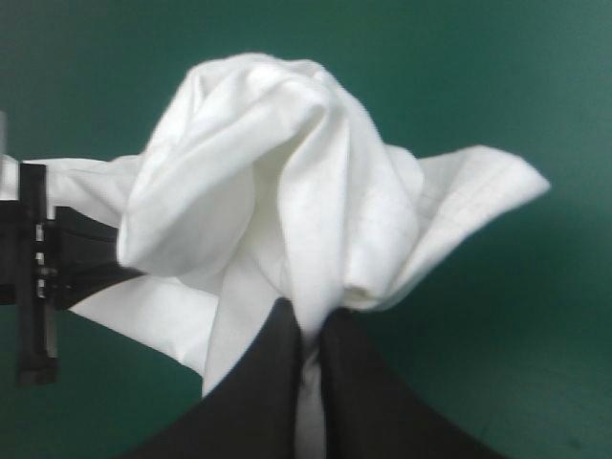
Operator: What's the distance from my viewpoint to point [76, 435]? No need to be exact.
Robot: 0.41 meters
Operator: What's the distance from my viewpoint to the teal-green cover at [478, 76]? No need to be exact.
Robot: 0.23 meters
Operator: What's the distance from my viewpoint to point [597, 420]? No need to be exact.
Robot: 0.19 meters
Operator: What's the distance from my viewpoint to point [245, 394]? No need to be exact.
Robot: 0.08 meters
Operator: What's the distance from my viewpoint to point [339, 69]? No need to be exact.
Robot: 0.28 meters
